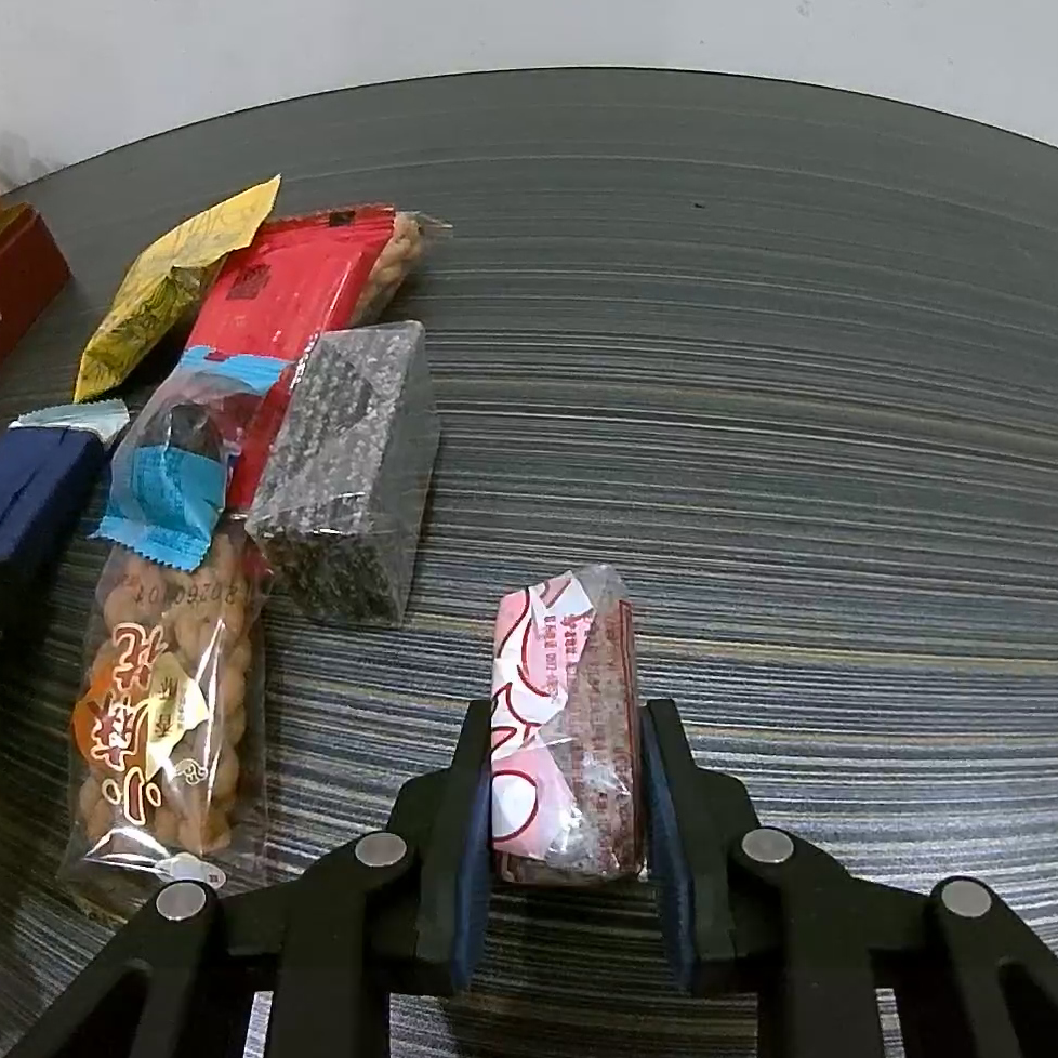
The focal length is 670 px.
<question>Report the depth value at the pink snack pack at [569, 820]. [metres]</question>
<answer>0.092 m.</answer>
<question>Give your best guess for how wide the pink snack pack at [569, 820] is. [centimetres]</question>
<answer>2.3 cm.</answer>
